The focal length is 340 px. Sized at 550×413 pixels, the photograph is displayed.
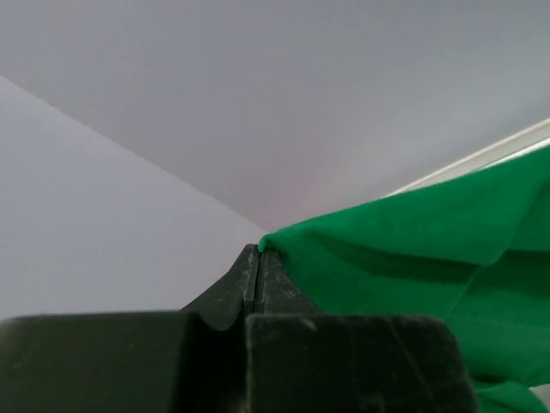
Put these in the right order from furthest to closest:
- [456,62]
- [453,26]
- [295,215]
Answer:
[295,215] → [456,62] → [453,26]

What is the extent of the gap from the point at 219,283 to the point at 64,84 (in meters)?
0.56

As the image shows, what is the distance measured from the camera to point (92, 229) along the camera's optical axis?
50.6 centimetres

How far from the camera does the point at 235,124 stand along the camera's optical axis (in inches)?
22.50

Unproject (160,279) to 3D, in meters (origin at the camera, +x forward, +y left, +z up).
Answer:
(0.558, 0.195, -0.113)

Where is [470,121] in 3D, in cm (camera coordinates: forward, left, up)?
(56.1, -32.5, 15.1)

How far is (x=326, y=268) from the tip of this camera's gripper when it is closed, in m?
0.03

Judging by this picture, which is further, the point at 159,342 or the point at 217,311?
the point at 217,311

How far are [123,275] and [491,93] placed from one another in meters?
0.64

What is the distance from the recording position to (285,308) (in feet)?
0.25

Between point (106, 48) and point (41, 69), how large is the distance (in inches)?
4.39

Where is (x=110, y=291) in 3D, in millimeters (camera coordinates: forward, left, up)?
(489, 244, -117)

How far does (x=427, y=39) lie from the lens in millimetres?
453

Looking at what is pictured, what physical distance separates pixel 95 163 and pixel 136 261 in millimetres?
176

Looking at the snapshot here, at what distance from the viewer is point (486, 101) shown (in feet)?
1.74

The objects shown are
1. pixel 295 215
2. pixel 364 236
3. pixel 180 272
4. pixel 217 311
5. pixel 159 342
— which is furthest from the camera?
pixel 295 215

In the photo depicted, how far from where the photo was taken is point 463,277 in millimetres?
170

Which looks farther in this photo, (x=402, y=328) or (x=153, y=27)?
(x=153, y=27)

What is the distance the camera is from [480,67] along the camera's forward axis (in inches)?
19.04

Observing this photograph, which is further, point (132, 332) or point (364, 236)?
point (364, 236)

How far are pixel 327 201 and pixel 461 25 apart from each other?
39.6 cm

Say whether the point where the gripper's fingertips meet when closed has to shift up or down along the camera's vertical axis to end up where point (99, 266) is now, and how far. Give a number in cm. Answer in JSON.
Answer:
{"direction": "down", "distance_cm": 6.4}

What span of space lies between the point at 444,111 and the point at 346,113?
16.0 centimetres

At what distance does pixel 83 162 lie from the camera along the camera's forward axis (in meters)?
0.54

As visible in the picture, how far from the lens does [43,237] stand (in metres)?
0.45

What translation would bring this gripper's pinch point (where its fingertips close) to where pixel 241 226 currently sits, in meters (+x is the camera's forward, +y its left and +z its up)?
(0.614, 0.075, -0.018)

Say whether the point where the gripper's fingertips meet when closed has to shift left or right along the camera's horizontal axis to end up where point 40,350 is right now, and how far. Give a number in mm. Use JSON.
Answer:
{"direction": "left", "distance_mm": 17}
